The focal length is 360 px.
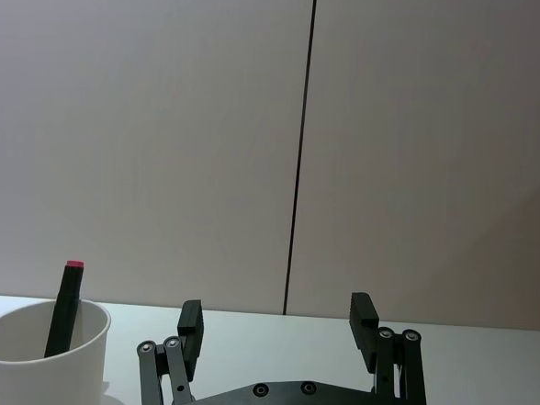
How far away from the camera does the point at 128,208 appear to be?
492 mm

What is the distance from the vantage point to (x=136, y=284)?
518 millimetres

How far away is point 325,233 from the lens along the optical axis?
1.646 ft

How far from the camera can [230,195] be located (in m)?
0.489

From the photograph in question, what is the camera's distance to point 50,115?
1.514ft

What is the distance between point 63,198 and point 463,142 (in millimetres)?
538

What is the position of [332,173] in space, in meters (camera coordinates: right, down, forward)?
(0.084, -0.039, 0.482)

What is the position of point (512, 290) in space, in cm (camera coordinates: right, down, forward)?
(35.0, 12.7, 51.9)

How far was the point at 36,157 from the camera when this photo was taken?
473mm

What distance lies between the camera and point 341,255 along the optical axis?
50.9 centimetres

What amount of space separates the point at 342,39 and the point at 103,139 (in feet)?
1.081

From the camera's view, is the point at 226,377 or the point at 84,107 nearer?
the point at 226,377

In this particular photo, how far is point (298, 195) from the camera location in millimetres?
489

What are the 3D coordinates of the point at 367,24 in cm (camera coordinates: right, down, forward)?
(11.9, -21.7, 43.7)

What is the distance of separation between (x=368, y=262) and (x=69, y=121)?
44.5cm

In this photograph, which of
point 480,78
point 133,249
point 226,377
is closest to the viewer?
point 226,377

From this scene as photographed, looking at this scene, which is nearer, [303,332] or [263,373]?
[263,373]

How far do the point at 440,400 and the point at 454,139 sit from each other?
0.312 m

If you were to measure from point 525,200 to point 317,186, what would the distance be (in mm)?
283

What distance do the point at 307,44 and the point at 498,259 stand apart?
395 mm

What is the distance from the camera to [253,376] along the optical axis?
40.2cm

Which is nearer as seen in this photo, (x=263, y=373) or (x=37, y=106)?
(x=263, y=373)

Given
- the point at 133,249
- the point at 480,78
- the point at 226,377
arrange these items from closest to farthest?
the point at 226,377, the point at 480,78, the point at 133,249
